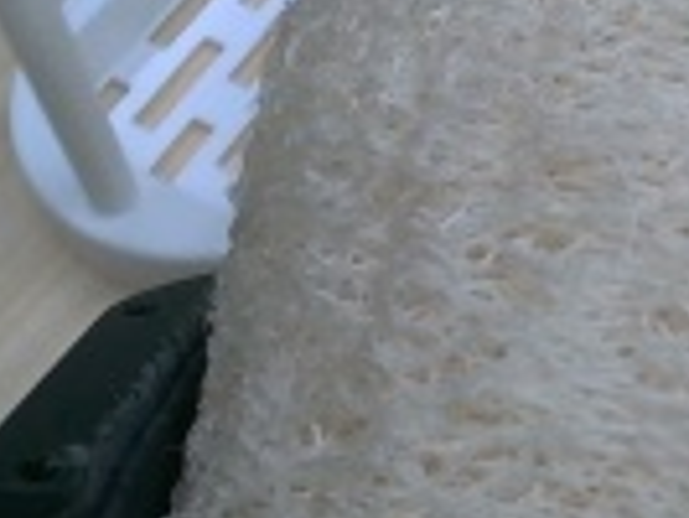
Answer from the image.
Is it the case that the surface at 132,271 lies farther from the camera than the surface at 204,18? no
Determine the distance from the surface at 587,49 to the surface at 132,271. About 0.133m.
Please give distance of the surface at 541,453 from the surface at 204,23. My estimate is 0.175m.
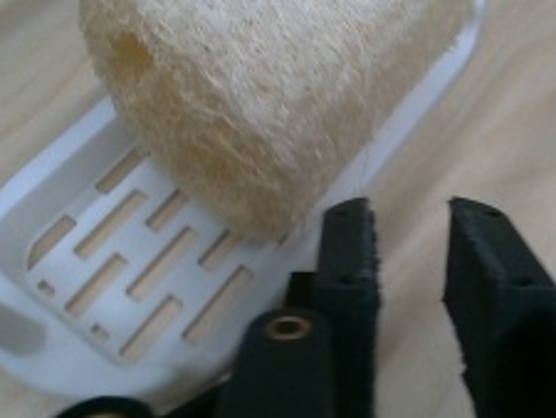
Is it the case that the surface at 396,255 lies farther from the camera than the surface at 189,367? yes
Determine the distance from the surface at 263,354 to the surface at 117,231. About 0.089m.
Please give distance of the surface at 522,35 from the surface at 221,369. My estimate is 0.141m.
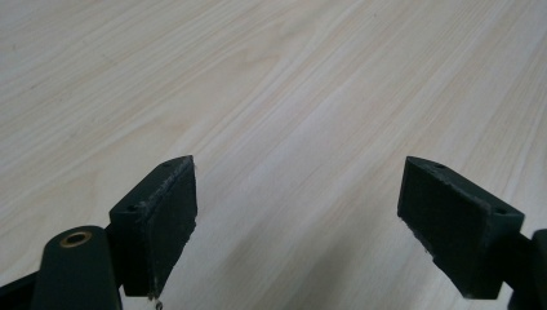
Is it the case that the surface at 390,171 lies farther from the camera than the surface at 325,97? no
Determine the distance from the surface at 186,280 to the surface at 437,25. About 0.236m.
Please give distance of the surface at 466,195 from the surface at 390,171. My estimate is 0.077m.
